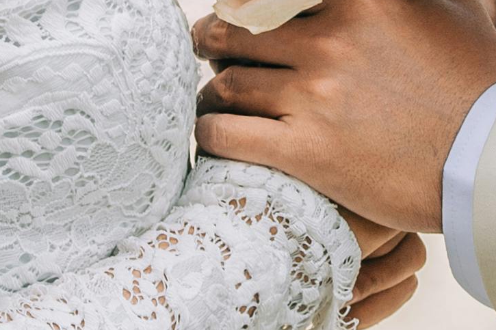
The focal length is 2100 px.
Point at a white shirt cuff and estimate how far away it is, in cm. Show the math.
Pixel: (466, 188)
Edges: (464, 290), (490, 87)
Apparent span = √((490 − 464)² + (290 − 87)²) = 205 px
Physical span ≈ 9.1 cm
Depth = focal length × physical span ÷ apparent span = 2100 × 9.1 ÷ 205 = 93.2 cm
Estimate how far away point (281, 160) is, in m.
0.92
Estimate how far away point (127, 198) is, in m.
0.89
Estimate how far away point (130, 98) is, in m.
0.86
